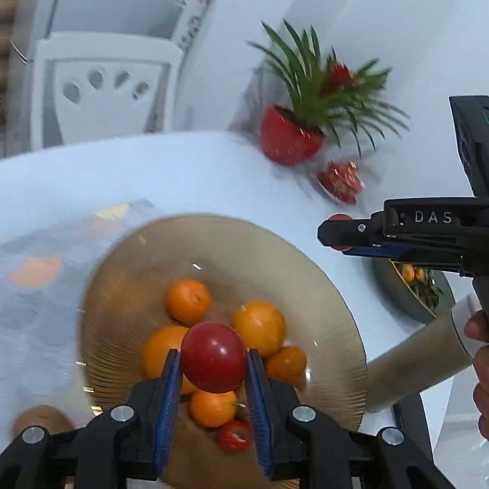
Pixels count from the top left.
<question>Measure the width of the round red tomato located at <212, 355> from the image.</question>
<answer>To grasp the round red tomato located at <212, 355>, the gripper must open about 26 millimeters.</answer>
